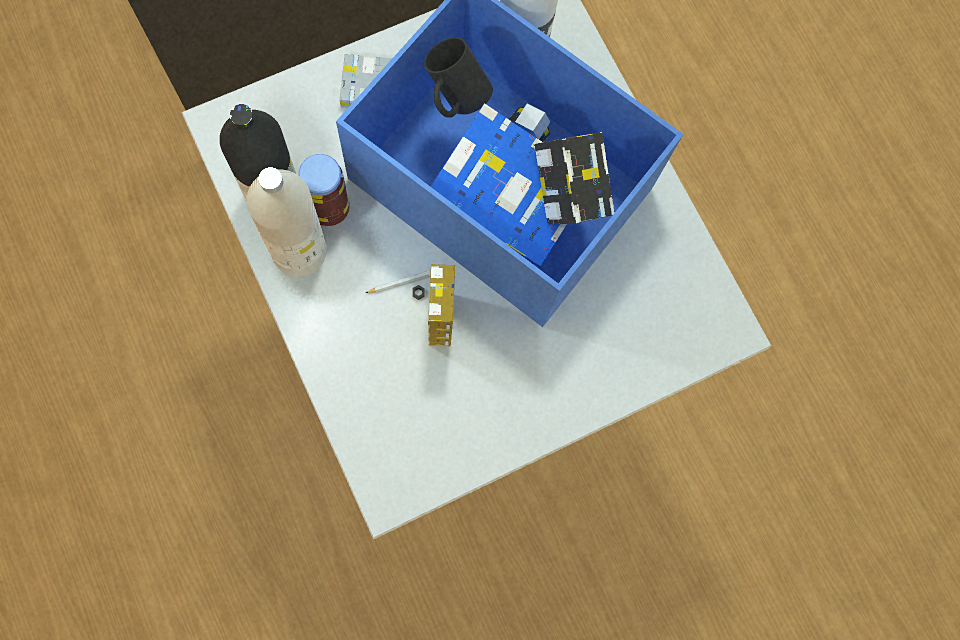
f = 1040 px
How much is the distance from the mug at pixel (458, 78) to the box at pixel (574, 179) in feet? 0.7
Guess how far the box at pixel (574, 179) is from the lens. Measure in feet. 4.8
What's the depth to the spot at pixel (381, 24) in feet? 7.9
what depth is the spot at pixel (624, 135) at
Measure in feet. 5.3
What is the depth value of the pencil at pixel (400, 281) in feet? 5.4
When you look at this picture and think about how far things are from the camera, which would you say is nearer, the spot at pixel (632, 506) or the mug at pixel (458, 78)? mug at pixel (458, 78)
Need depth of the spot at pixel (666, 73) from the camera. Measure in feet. 9.1
